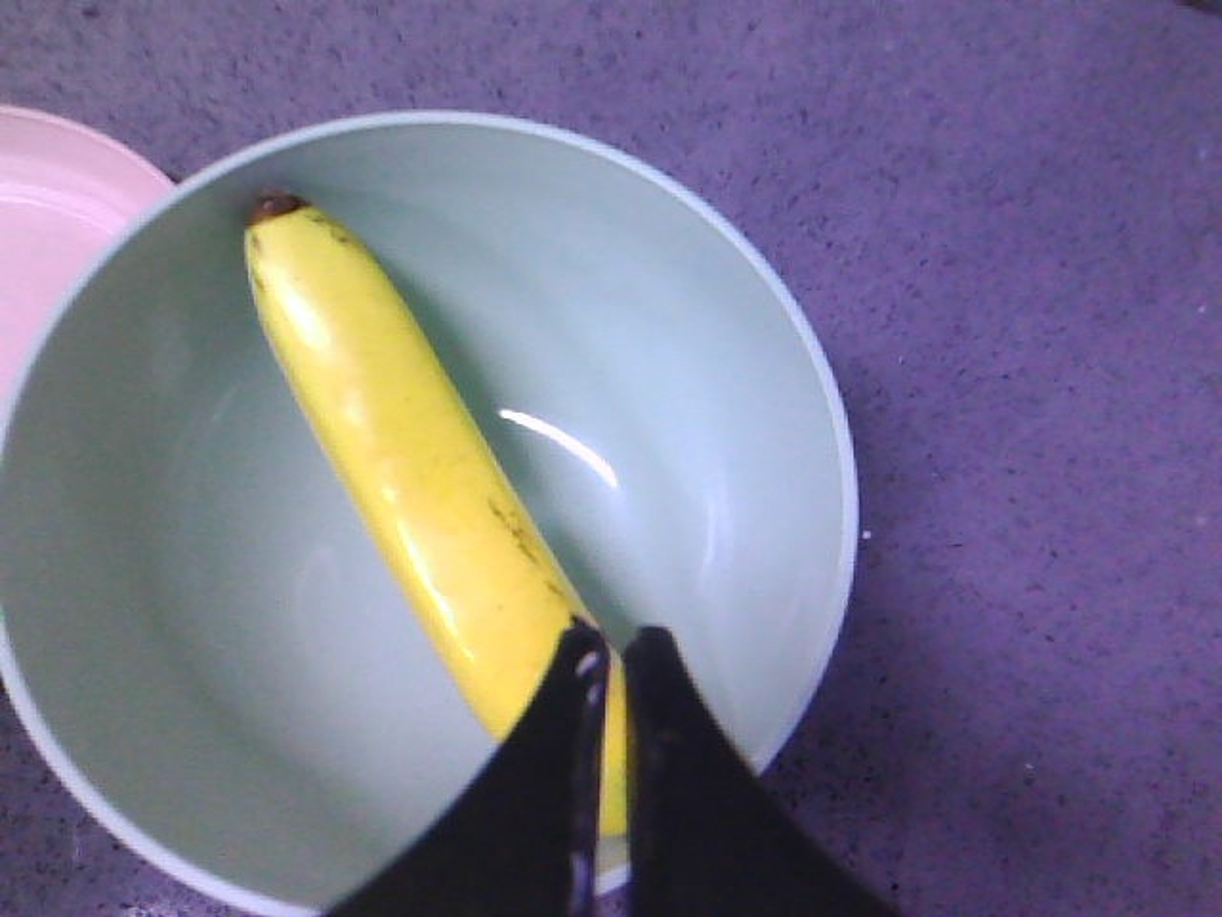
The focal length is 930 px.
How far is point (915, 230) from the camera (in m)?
0.374
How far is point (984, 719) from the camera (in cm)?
30.1
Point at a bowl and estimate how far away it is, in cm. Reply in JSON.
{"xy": [218, 663], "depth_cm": 24.2}
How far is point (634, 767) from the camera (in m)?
0.091
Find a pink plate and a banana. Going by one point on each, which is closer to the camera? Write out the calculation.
Pink plate: pixel (73, 186), depth ≈ 32.4 cm
Banana: pixel (489, 593), depth ≈ 22.8 cm
Compare the depths: 22.8 < 32.4
Closer to the camera: banana
